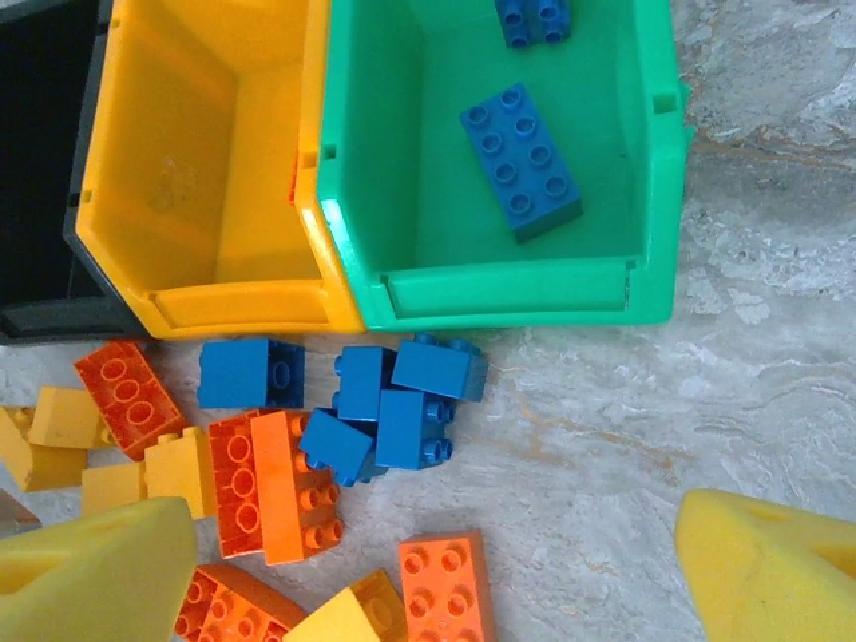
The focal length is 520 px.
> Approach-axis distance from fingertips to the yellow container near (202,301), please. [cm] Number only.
15.5
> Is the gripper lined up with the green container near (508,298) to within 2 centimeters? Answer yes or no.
No
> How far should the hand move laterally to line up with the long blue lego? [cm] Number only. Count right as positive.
4.0
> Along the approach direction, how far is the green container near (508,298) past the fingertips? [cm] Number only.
11.5
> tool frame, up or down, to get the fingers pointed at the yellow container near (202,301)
down
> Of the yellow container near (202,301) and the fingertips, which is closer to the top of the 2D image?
The yellow container near (202,301)
